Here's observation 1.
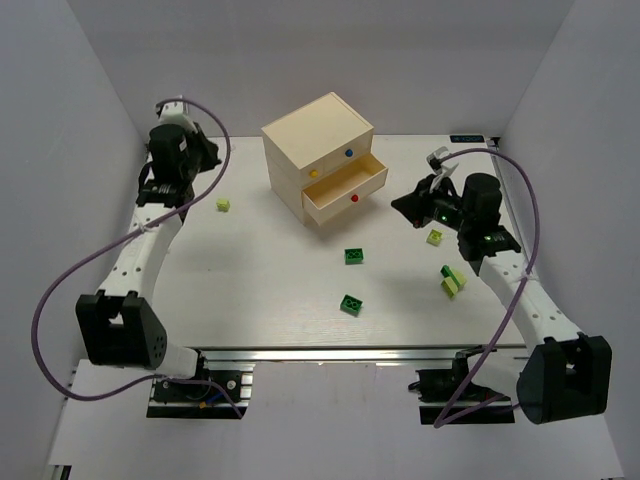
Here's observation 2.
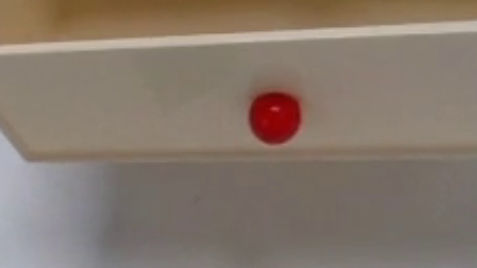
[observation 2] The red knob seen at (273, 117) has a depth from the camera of 28.9 cm.
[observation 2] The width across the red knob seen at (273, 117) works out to 1.9 cm.
